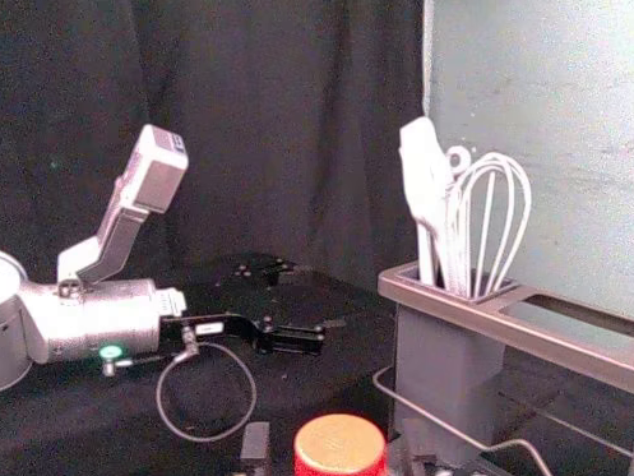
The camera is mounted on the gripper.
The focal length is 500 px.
pixel of the cap ... (x=341, y=472)
distance between the spot at (x=128, y=296) and the spot at (x=353, y=378) (metres) ... 0.251
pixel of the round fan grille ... No round fan grille visible.
